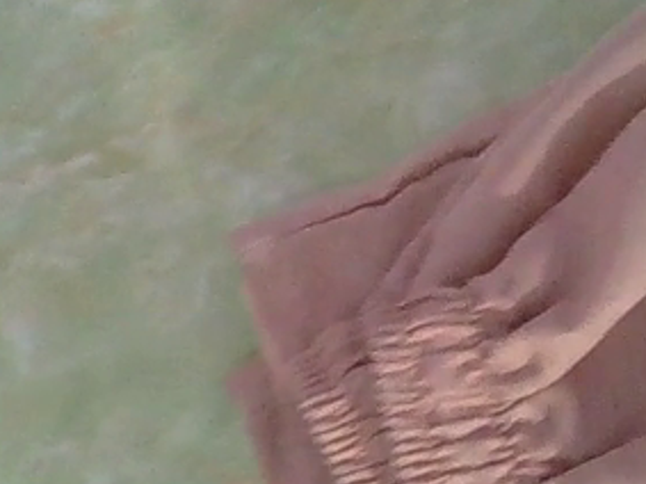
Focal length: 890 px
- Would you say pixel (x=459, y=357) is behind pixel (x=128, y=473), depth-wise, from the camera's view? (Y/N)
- N
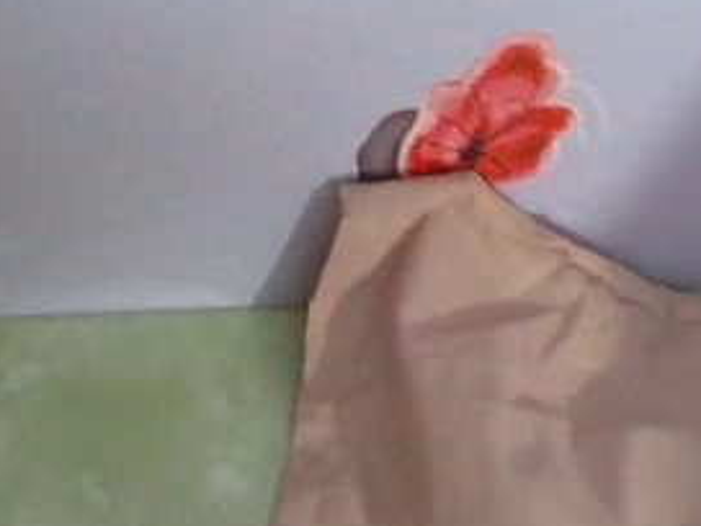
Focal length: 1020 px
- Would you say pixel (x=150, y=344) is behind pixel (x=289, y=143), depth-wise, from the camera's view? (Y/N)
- Y
